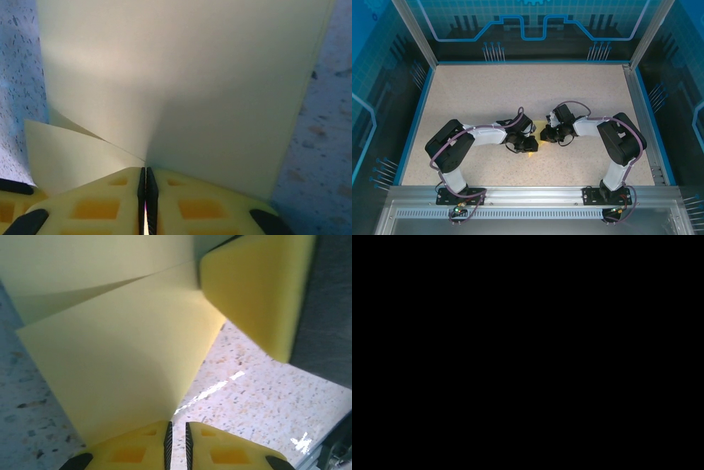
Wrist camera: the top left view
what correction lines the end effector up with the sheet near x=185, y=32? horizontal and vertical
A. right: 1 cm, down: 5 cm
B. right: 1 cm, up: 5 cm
B
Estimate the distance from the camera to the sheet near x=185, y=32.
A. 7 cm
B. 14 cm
A
